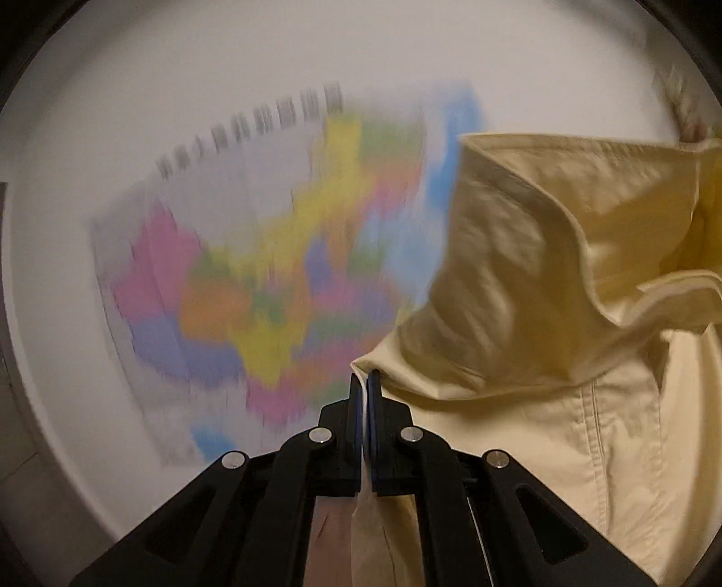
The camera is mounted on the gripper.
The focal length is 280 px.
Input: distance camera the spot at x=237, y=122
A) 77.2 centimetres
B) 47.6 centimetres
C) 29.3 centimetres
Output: B
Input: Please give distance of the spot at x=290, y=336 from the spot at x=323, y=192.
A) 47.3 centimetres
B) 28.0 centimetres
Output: B
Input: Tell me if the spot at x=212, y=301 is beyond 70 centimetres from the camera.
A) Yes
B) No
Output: B
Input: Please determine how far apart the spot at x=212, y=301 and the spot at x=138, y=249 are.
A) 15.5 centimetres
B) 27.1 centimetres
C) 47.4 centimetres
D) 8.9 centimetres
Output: B
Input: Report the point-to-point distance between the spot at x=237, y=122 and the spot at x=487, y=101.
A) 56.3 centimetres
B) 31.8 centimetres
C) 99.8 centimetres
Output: A
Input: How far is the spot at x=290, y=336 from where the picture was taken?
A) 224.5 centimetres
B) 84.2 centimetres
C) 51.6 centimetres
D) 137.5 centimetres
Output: C
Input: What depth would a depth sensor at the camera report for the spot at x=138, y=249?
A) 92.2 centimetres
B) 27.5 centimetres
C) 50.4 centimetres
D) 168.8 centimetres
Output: C
